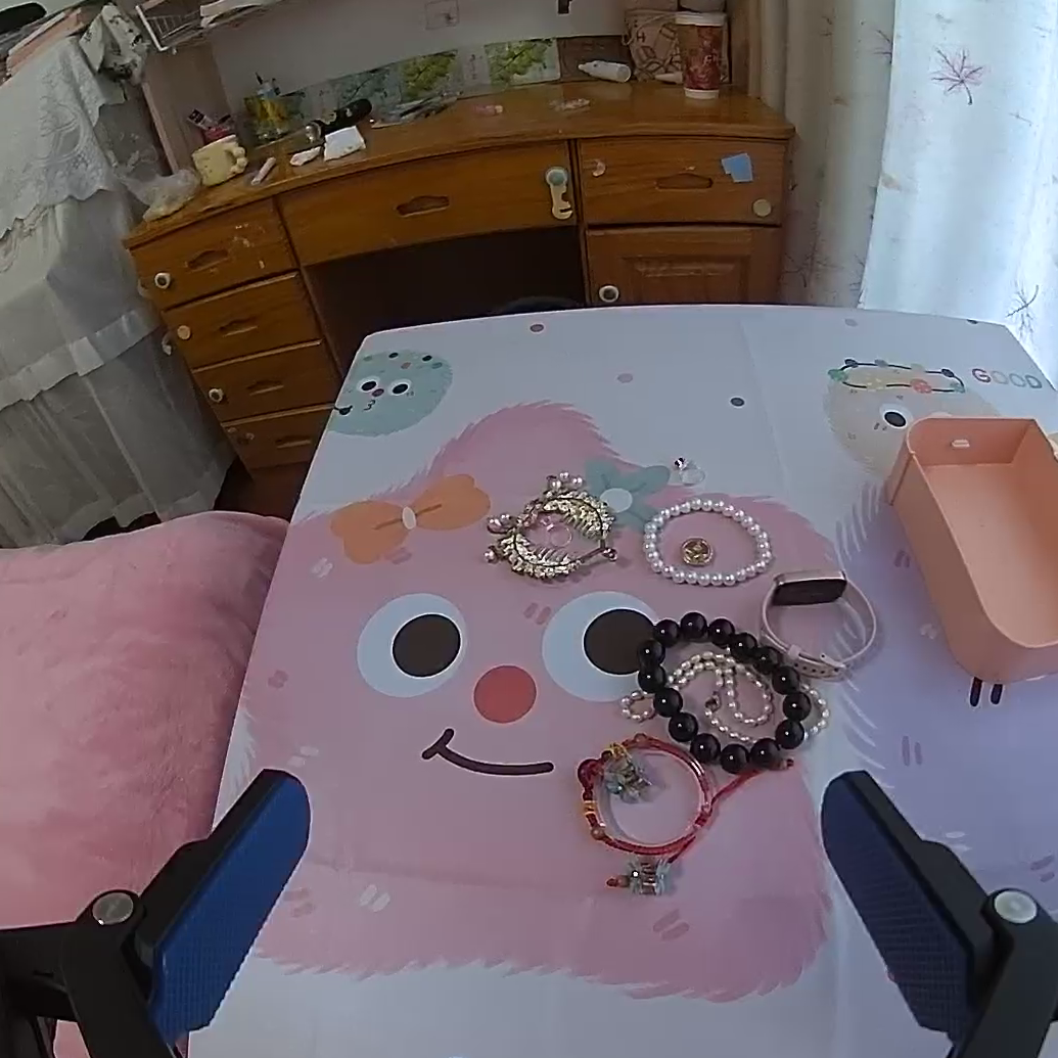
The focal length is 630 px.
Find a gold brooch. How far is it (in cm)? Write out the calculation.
Pixel: (552, 542)
Edges: (487, 556), (610, 507)
Apparent size = sqrt((610 - 487)**2 + (556 - 507)**2) = 132 px
Actual size ~ 8.5 cm
Distance = focal length * actual size / apparent size = 630 * 8.5 / 132 = 40.6 cm
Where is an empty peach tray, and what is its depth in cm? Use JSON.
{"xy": [1007, 546], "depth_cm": 35.7}
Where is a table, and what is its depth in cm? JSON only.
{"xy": [542, 1015], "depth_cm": 24.3}
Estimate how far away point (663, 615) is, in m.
0.360
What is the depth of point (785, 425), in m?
0.441
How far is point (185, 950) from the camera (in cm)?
6.2
